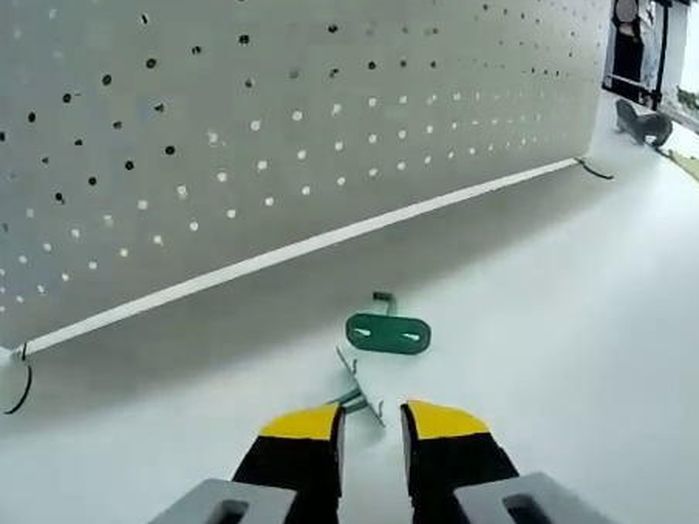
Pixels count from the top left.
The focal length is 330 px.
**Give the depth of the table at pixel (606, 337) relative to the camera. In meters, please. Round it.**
0.16 meters, roughly.

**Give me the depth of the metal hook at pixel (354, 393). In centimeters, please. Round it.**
That's 15 centimeters.

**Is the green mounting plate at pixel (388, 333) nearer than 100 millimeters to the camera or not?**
no

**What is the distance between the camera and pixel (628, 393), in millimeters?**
It's about 127 millimeters away.

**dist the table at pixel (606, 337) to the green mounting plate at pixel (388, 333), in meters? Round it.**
About 0.15 meters, straight-line.

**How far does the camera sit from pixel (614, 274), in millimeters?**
Estimated at 201 millimeters.

